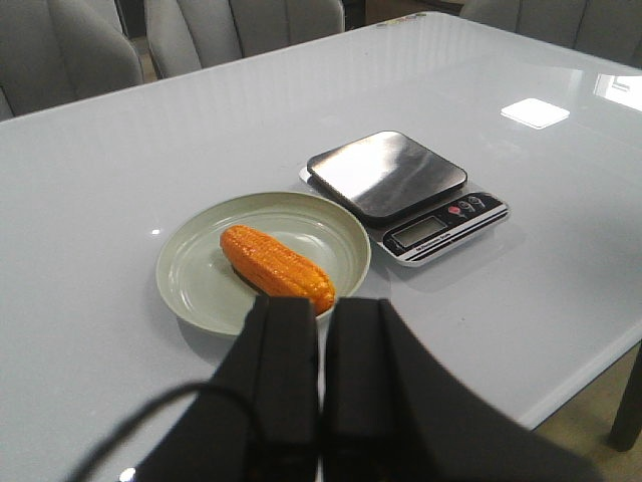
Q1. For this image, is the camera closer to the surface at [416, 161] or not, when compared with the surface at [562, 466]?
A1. No.

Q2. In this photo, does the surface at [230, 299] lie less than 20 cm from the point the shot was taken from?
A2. No.

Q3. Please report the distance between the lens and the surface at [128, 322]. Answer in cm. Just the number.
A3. 43

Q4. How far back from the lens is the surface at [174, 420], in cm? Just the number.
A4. 36

